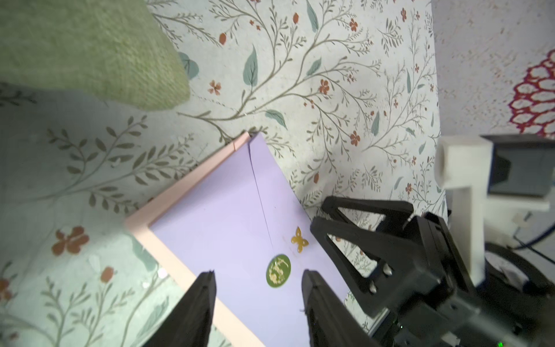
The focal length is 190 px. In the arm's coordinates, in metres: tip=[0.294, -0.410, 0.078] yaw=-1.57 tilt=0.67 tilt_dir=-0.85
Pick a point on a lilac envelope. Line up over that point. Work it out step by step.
Lilac envelope: pixel (232, 224)
Going straight down, the gripper lands at: (222, 238)
Error right in the picture ≈ 0.008 m
Error up in the picture ≈ 0.009 m
Picture right, in the arm's axes = (cos(yaw), sin(yaw)) = (cos(-1.57), sin(-1.57)) = (0.001, -1.000)
Picture up, in the arm's axes = (-sin(yaw), cos(yaw)) = (1.000, 0.001)
Move = error right × picture right + error up × picture up = 0.008 × (0.001, -1.000) + 0.009 × (1.000, 0.001) = (0.009, -0.008) m
Goal = tip + move = (0.294, -0.410) + (0.009, -0.008) = (0.303, -0.418) m
Length of the move = √(0.009² + (-0.008)²) = 0.012 m
Lined up before the move (within 0.02 m)? 0.012 < 0.02, so yes
